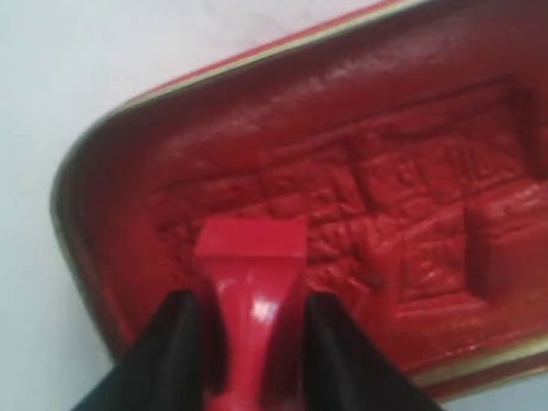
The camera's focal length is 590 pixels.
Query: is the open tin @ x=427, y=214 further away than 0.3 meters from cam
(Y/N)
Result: N
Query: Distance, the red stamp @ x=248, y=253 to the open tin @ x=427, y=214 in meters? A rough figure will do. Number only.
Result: 0.04
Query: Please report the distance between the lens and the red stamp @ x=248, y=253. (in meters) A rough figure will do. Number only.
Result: 0.11
